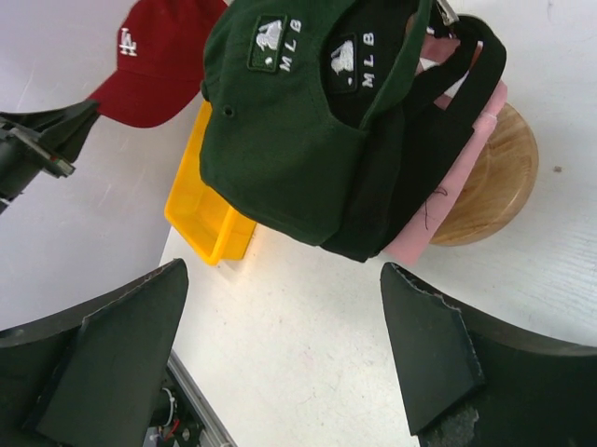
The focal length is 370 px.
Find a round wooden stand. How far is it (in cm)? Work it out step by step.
Location: (498, 186)
Opposite edges: (466, 243), (528, 128)
Apparent size = sqrt((528 - 466)^2 + (243 - 128)^2) = 131 px
Actual size ≈ 11.4 cm
Depth = focal length * actual size / apparent size = 370 * 11.4 / 131 = 32.2 cm
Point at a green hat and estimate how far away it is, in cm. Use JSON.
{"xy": [281, 157], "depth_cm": 19.3}
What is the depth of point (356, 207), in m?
0.20
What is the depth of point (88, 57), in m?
0.70
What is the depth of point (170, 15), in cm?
46.4
